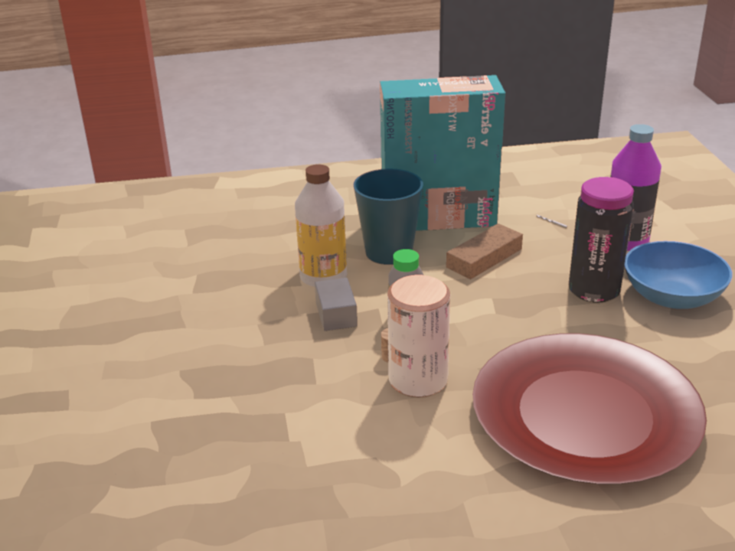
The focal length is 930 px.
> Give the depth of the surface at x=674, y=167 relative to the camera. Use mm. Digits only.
1475
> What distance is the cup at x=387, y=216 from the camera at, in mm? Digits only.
1197
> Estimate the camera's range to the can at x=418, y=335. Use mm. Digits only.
967
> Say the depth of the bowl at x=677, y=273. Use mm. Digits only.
1199
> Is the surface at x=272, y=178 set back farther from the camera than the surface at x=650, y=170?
Yep.
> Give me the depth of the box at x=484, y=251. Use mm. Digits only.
1224
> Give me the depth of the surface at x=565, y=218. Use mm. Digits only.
1344
